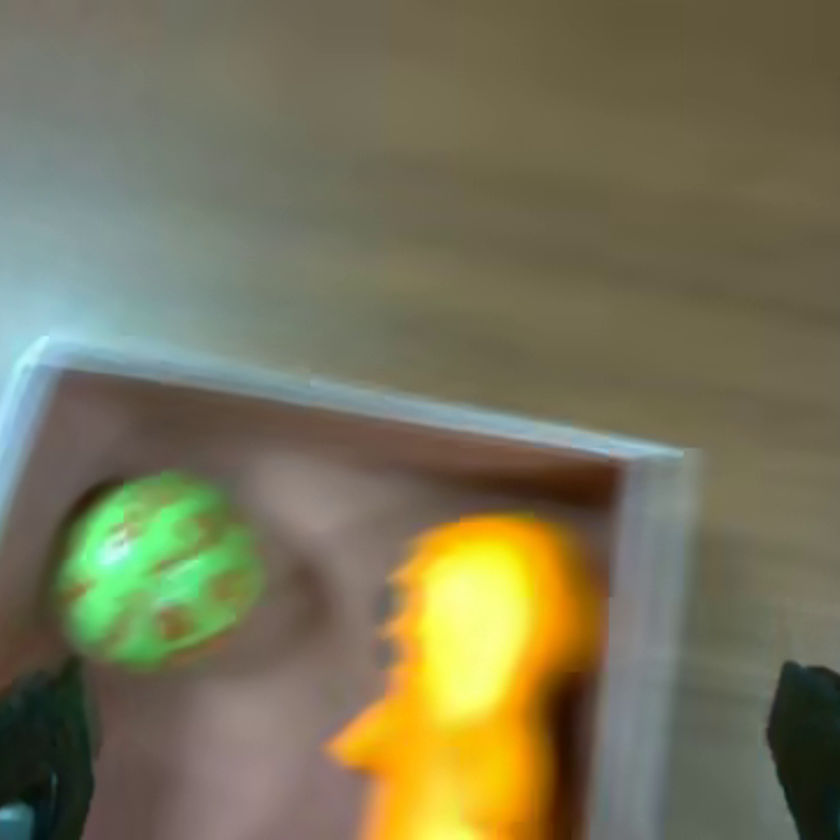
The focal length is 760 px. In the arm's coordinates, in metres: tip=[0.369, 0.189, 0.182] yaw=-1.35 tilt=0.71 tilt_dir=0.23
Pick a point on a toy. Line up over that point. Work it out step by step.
Toy: at (481, 642)
Going straight down, the gripper lands at: (454, 662)
Error right in the image ≈ 0.009 m
Error up in the image ≈ 0.006 m
Image right, in the arm's axes = (cos(yaw), sin(yaw)) = (cos(-1.35), sin(-1.35)) = (0.219, -0.976)
Image up, in the arm's axes = (-sin(yaw), cos(yaw)) = (0.976, 0.219)
Move = error right · image right + error up · image up = 0.009 · (0.219, -0.976) + 0.006 · (0.976, 0.219) = (0.008, -0.007) m
New position = tip + move = (0.369, 0.189) + (0.008, -0.007) = (0.377, 0.182) m
Length of the move = √(0.008² + (-0.007)²) = 0.011 m
Lined up before moving (within 0.02 m)? 0.011 < 0.02, so yes
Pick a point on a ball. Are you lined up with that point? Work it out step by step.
Ball: at (159, 568)
Going straight down, the gripper lands at: (454, 662)
Error right in the image ≈ -0.093 m
Error up in the image ≈ 0.028 m
Image right, in the arm's axes = (cos(yaw), sin(yaw)) = (cos(-1.35), sin(-1.35)) = (0.219, -0.976)
Image up, in the arm's axes = (-sin(yaw), cos(yaw)) = (0.976, 0.219)
Move = error right · image right + error up · image up = -0.093 · (0.219, -0.976) + 0.028 · (0.976, 0.219) = (0.007, 0.097) m
New position = tip + move = (0.369, 0.189) + (0.007, 0.097) = (0.376, 0.286) m
Length of the move = √(0.007² + 0.097²) = 0.097 m
Lined up (within 0.02 m)? 0.097 ≥ 0.02, so no
